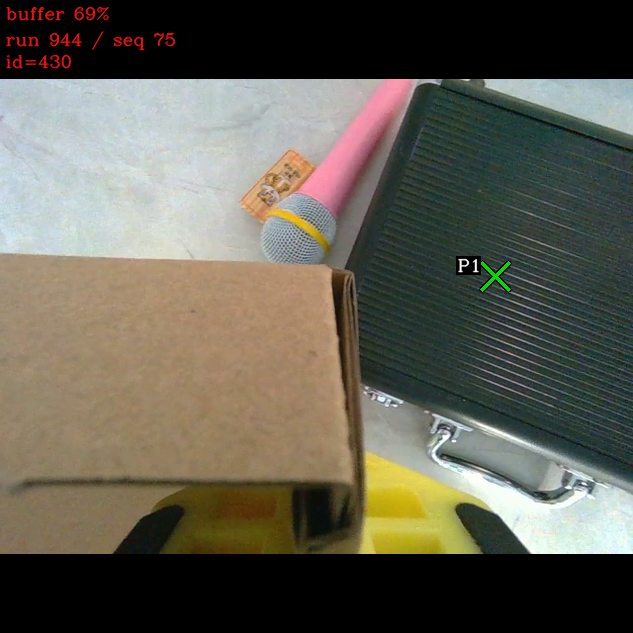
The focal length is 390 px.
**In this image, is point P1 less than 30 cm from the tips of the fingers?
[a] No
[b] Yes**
[b] Yes

